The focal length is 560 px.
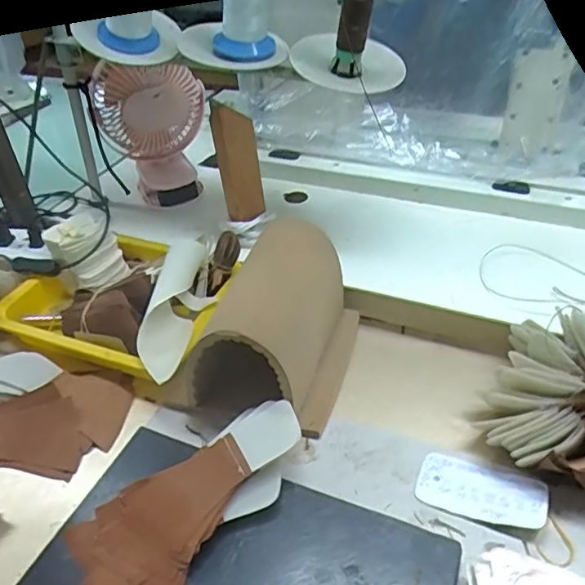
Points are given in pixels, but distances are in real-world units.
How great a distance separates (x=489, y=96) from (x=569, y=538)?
566 mm

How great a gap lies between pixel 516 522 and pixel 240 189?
1.577 ft

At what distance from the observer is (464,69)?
2.511 feet

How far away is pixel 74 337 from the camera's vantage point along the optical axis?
0.60 meters

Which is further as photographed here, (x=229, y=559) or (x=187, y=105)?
(x=187, y=105)

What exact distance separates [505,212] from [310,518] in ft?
1.61

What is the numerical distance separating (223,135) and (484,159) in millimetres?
386

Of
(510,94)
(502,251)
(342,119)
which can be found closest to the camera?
(502,251)

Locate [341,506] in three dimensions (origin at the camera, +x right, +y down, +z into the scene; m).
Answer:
(0.041, 0.176, 0.457)

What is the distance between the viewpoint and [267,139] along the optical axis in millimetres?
877

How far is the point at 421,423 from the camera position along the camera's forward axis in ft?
1.77

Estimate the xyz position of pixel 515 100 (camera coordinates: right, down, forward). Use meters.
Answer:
(0.310, -0.267, 0.776)

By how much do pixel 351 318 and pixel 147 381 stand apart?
0.773 ft

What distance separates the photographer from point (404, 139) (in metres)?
0.82

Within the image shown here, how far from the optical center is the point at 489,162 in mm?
794

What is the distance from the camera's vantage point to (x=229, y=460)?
45.3cm

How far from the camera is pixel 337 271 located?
1.936 ft

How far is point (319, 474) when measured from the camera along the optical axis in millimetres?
501

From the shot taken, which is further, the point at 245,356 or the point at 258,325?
the point at 245,356

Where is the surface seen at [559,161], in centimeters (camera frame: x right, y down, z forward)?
(37.4, -18.4, 78.1)

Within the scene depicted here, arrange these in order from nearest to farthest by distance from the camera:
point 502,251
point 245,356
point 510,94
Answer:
1. point 245,356
2. point 502,251
3. point 510,94

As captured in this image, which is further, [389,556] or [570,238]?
[570,238]
